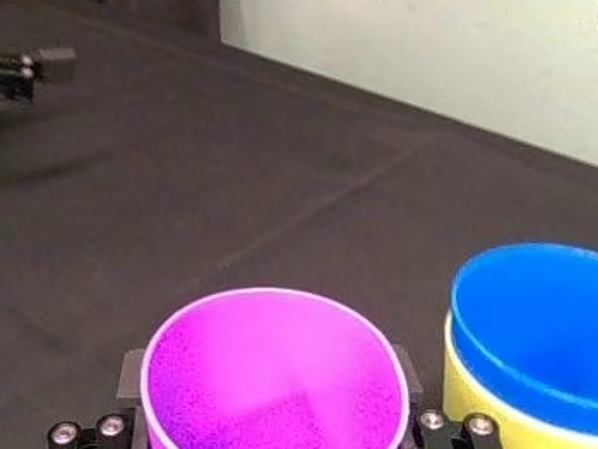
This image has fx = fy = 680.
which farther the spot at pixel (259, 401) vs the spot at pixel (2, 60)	spot at pixel (2, 60)
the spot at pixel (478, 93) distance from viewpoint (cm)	79
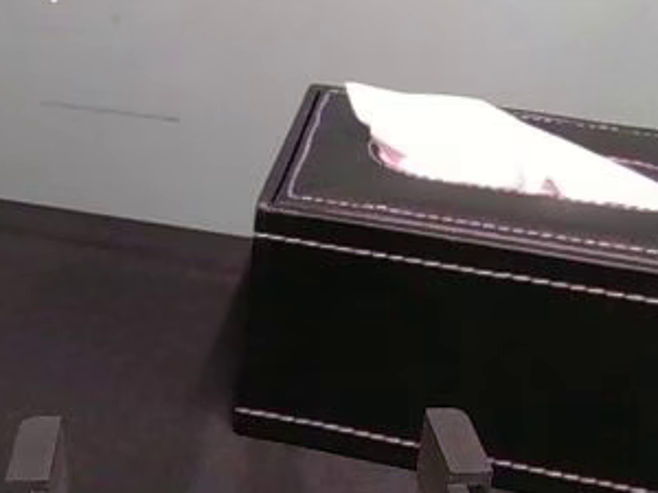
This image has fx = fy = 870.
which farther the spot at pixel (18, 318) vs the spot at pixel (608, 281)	spot at pixel (18, 318)
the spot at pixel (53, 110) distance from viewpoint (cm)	70
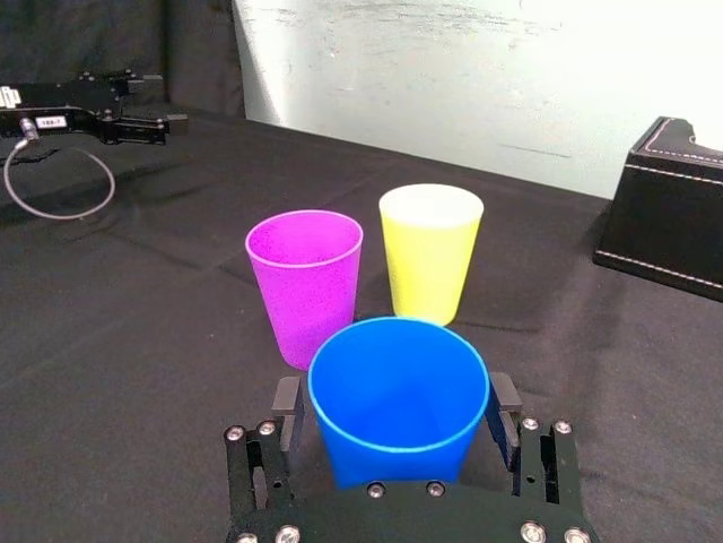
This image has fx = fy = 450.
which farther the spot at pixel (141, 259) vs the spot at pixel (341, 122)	spot at pixel (341, 122)
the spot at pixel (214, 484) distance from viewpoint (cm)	21
